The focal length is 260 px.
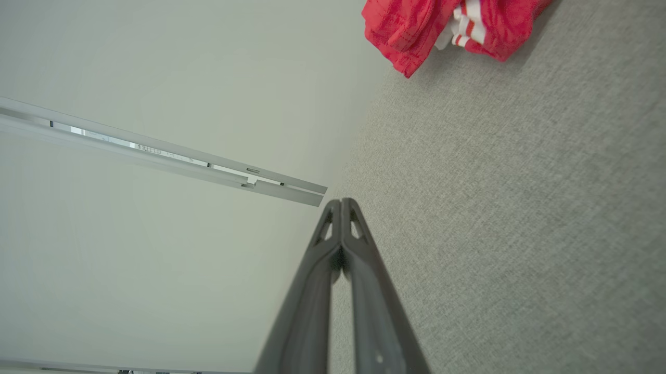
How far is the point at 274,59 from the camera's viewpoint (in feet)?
1.96

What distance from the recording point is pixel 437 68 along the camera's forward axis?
0.799 ft

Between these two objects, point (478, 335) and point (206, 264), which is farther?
point (206, 264)

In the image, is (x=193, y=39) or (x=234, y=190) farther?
(x=234, y=190)

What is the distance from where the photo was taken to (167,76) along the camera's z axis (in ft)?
1.91

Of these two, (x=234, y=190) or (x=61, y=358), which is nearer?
(x=234, y=190)

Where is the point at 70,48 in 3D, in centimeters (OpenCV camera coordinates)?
(-56.2, -30.3, 52.0)

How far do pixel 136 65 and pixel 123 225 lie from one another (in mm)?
460

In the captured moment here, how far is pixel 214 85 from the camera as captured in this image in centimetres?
60.8

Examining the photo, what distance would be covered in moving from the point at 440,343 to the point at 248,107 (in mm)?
634

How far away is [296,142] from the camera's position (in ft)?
2.34

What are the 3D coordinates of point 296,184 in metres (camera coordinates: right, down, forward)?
(-0.105, -0.010, 0.785)

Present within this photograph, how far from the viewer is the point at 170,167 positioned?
2.247 feet

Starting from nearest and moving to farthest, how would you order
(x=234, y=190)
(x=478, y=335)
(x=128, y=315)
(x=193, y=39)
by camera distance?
(x=478, y=335) → (x=193, y=39) → (x=234, y=190) → (x=128, y=315)

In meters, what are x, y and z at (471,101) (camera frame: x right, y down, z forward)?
(0.105, -0.065, 0.191)

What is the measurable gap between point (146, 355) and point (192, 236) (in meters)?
0.69

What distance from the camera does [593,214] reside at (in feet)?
0.36

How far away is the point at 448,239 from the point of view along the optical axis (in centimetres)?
17.6

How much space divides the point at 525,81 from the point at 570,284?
119 mm

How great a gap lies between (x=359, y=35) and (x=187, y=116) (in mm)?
462

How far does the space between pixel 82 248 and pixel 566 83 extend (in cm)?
110.5

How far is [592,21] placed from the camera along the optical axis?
0.13 meters

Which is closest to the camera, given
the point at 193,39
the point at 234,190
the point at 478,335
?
the point at 478,335
